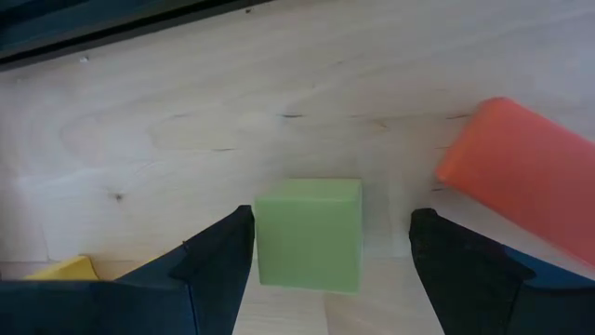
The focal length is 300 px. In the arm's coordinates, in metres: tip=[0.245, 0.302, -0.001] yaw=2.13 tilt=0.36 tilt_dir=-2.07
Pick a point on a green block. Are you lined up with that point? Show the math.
Green block: pixel (309, 210)
Spot straight below the gripper: (327, 222)
Gap right in the picture ≈ -0.003 m
Gap up in the picture ≈ 0.008 m
Picture right, in the arm's axes = (cos(yaw), sin(yaw)) = (cos(2.13), sin(2.13)) = (-0.531, 0.848)
Picture up, in the arm's axes = (-sin(yaw), cos(yaw)) = (-0.848, -0.531)
Move = gap right · picture right + gap up · picture up = -0.003 · (-0.531, 0.848) + 0.008 · (-0.848, -0.531) = (-0.005, -0.007) m
Target = tip + move = (0.245, 0.302) + (-0.005, -0.007) = (0.240, 0.295) m
Length of the move = √((-0.005)² + (-0.007)²) = 0.009 m
Lined up (within 0.02 m)? 0.009 < 0.02, so yes
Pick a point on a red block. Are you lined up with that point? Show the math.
Red block: pixel (519, 162)
Spot straight below the gripper: (327, 222)
Gap right in the picture ≈ 0.057 m
Gap up in the picture ≈ 0.022 m
Picture right, in the arm's axes = (cos(yaw), sin(yaw)) = (cos(2.13), sin(2.13)) = (-0.531, 0.848)
Picture up, in the arm's axes = (-sin(yaw), cos(yaw)) = (-0.848, -0.531)
Move = gap right · picture right + gap up · picture up = 0.057 · (-0.531, 0.848) + 0.022 · (-0.848, -0.531) = (-0.049, 0.037) m
Target = tip + move = (0.245, 0.302) + (-0.049, 0.037) = (0.196, 0.339) m
Length of the move = √((-0.049)² + 0.037²) = 0.061 m
Lined up (within 0.02 m)? 0.061 ≥ 0.02, so no
